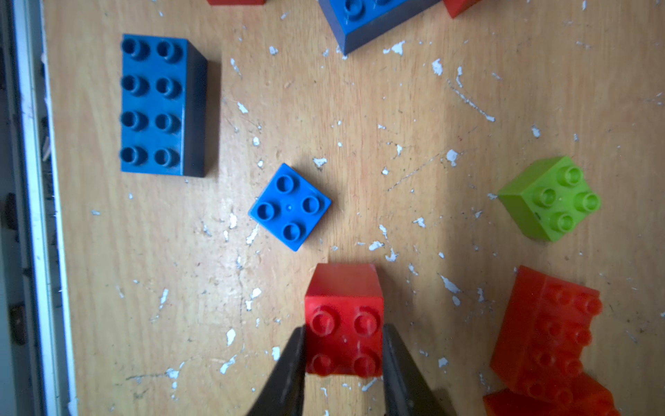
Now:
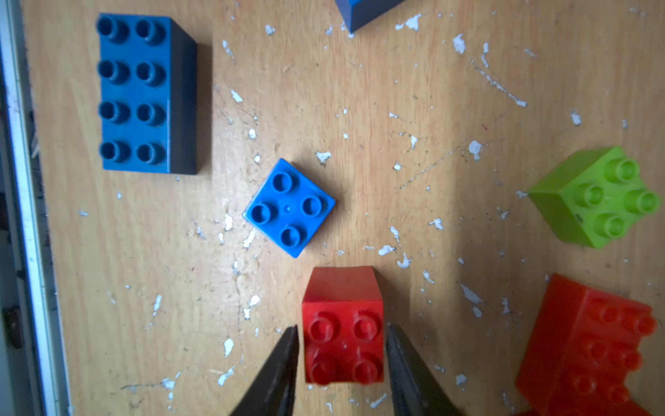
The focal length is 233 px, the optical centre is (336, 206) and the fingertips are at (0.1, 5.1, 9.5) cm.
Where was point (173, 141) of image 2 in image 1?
[186, 147]
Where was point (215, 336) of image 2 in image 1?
[218, 327]
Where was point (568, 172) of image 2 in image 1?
[529, 177]
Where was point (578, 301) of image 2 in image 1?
[539, 288]
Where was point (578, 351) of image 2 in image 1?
[539, 330]
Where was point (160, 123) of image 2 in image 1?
[175, 131]
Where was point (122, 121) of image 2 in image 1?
[140, 129]
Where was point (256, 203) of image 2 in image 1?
[261, 202]
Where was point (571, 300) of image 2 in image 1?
[535, 288]
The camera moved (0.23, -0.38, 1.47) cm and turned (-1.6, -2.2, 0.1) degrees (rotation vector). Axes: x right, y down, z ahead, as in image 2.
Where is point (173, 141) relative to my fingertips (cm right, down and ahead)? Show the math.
Match in image 1: (186, 147)
Lens distortion: small
With the camera's turn undone = (186, 147) rotated by (1.6, 2.2, -0.1) degrees = (197, 142)
Parallax in x = 197 - 173 = 24 px
Pixels from centre = 197 - 336 = -139 px
Depth = (focal length × move right - pixels from centre × move ahead) / parallax = (233 × 0.23 - (-139) × 1.47) / 24 = (53.59 - (-204.33)) / 24 = 257.92 / 24 = 10.7 cm
Right of the camera ≈ -7.5 cm
Down from the camera ≈ -2.8 cm
Offset = (right, down, depth) - fingertips = (-7.5, -2.8, 10.7) - (0.1, 5.1, 9.5) = (-7.6, -7.9, 1.2) cm
If I closed now, would that point be between the fingertips? no
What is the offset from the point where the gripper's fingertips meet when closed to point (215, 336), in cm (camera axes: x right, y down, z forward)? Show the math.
Match in image 1: (218, 327)
Lens distortion: small
With the camera's turn undone = (218, 327) rotated by (1.6, 2.2, -0.1) degrees = (231, 317)
Parallax in y = 317 - 336 = -19 px
Pixels from centre = 317 - 206 = 111 px
Depth = (focal length × move down - pixels from centre × move ahead) / parallax = (233 × (-0.38) - 111 × 1.47) / (-19) = (-88.54 - 163.17) / (-19) = -251.71 / (-19) = 13.2 cm
Right of the camera ≈ -6.9 cm
Down from the camera ≈ 6.9 cm
Offset = (right, down, depth) - fingertips = (-6.9, 6.9, 13.2) - (0.1, 5.1, 9.5) = (-7.0, 1.8, 3.7) cm
If I closed now, would that point be between the fingertips? no
